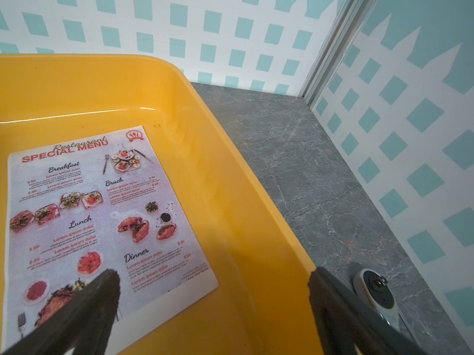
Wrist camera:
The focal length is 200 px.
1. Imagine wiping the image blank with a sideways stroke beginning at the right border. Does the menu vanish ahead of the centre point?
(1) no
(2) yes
1
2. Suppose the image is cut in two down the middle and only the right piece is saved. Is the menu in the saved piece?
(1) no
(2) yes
1
